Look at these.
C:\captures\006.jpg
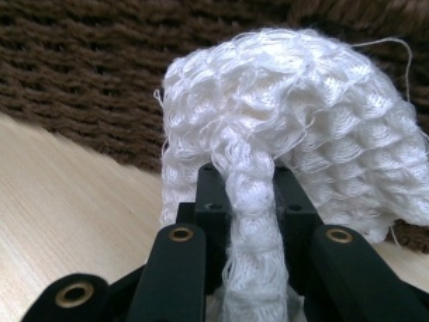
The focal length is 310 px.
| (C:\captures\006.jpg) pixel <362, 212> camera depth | 0.11 metres |
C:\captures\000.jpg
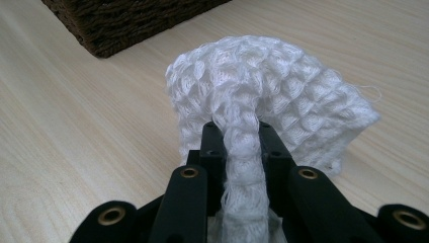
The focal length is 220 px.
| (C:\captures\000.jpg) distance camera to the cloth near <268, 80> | 0.11 metres |
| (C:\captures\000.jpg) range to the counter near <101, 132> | 0.17 metres |
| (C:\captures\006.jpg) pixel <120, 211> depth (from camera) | 0.17 metres |
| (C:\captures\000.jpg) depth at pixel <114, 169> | 0.16 metres |
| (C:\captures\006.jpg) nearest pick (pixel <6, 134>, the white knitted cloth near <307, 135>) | The white knitted cloth near <307, 135> |
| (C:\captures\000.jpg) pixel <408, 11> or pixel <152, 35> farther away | Pixel <408, 11> |
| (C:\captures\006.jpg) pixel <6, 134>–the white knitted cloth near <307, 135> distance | 0.20 metres |
